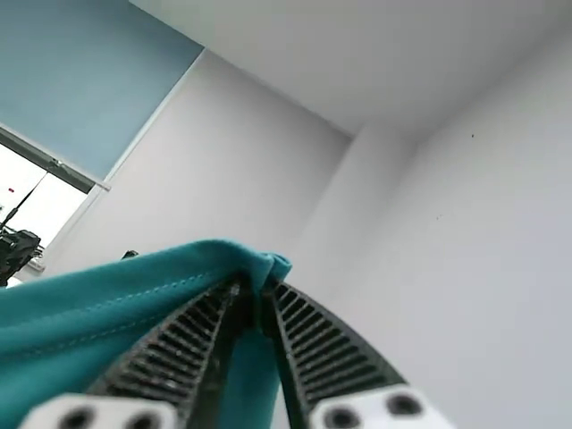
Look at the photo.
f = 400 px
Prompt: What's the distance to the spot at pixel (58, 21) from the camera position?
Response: Approximately 2.29 m

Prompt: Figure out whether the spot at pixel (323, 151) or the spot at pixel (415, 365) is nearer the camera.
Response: The spot at pixel (415, 365)

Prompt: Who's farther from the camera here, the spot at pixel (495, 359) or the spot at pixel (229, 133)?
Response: The spot at pixel (229, 133)

